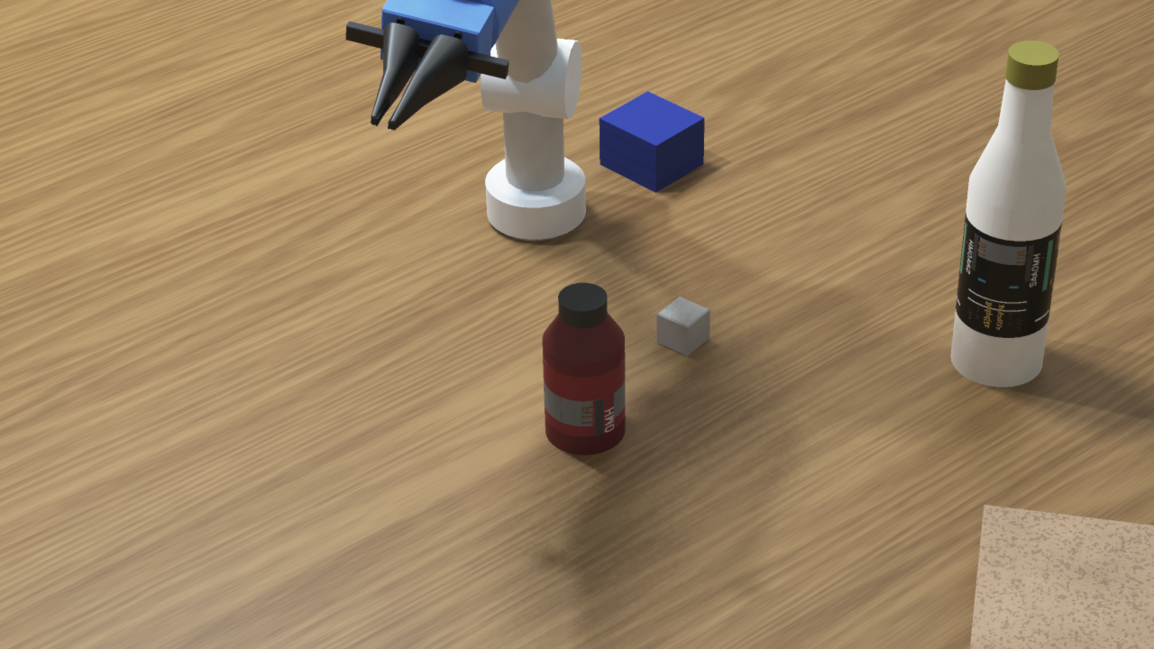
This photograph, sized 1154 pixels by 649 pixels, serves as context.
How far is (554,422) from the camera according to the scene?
1.380 m

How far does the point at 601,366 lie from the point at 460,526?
13.0 centimetres

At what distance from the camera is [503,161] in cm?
159.7

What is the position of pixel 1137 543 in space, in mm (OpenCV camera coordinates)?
(326, 127, 1280)

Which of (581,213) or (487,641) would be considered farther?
(581,213)

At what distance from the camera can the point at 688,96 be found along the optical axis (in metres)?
1.735

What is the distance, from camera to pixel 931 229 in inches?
62.20

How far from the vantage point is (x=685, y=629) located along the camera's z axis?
1.258 m

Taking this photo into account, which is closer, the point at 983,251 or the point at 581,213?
the point at 983,251

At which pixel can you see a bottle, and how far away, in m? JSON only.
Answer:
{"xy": [1012, 231], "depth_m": 1.360}

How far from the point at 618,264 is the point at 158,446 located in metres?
0.353

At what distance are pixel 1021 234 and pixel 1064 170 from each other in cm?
29.8

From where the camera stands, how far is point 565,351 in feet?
4.407

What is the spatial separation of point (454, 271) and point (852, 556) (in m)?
0.389

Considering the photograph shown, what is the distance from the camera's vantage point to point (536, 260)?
1.557 m

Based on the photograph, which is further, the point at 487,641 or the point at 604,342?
the point at 604,342

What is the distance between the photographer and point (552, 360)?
4.432 ft

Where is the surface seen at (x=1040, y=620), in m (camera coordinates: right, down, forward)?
(0.259, 0.165, 1.230)
